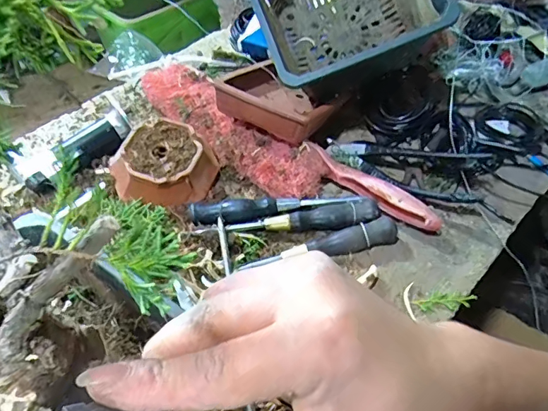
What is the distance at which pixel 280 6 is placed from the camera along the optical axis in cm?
57.1

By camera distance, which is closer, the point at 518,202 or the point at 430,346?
the point at 430,346

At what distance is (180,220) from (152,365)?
27.8cm

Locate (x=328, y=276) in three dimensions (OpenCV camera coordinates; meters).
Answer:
(0.022, 0.028, 0.186)

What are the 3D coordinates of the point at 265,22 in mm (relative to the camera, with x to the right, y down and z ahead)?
(-9, -179, 458)

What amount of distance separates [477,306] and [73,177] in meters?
0.777

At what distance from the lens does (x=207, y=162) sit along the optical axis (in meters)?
0.482

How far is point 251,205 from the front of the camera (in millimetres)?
445

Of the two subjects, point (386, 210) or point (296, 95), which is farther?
point (296, 95)

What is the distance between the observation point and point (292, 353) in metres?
0.162

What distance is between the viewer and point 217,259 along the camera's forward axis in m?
0.424

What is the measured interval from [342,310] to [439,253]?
29.3 cm

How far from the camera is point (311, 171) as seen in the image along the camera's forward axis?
46.3cm

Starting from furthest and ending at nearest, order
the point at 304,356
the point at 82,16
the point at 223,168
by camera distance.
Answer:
the point at 82,16, the point at 223,168, the point at 304,356

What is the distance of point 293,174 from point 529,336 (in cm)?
69.2

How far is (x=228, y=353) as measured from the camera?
6.69 inches

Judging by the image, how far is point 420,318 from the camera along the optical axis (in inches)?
15.34

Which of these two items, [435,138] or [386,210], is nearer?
[386,210]

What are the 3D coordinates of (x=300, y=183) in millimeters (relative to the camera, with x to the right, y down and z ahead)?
(26, -21, 458)

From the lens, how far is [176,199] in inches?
18.10

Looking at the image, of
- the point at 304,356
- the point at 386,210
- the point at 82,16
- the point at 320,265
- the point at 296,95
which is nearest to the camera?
the point at 304,356

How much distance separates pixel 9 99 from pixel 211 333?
1.777m

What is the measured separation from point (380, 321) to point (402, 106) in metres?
0.431
